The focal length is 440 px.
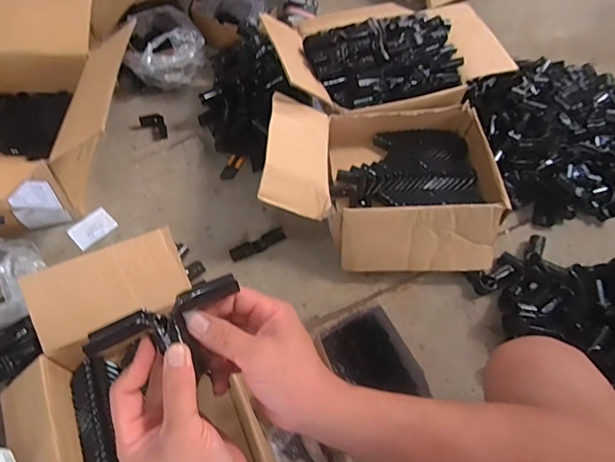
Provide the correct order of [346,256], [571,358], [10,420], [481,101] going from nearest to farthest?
[571,358]
[10,420]
[346,256]
[481,101]

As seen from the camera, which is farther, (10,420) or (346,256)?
(346,256)

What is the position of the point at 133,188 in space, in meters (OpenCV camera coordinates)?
(-0.416, -0.100, 1.015)

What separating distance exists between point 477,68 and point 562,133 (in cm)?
24.1

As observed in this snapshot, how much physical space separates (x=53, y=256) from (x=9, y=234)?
11.3 centimetres

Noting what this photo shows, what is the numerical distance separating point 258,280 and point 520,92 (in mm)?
760

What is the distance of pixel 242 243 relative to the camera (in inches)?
37.33

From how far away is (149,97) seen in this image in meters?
1.184

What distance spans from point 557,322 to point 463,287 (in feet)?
0.558

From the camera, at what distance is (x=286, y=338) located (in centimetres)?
34.7

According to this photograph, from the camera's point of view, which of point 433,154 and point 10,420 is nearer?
point 10,420

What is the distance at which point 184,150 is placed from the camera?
108.3cm

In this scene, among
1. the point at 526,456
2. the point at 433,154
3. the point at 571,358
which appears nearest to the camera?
the point at 526,456

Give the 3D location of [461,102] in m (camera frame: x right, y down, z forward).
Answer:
(0.340, -0.288, 1.055)

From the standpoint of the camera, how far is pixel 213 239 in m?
0.960

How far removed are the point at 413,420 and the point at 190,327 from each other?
185 millimetres

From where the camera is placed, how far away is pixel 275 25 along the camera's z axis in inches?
40.09

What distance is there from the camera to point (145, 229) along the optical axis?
0.966 m

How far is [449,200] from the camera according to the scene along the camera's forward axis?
0.973 meters

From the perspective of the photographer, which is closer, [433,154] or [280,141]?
[280,141]

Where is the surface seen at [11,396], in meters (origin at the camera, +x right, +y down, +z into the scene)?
(-0.496, 0.278, 0.678)

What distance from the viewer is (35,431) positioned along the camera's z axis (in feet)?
2.090

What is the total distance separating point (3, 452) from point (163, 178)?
2.121 ft
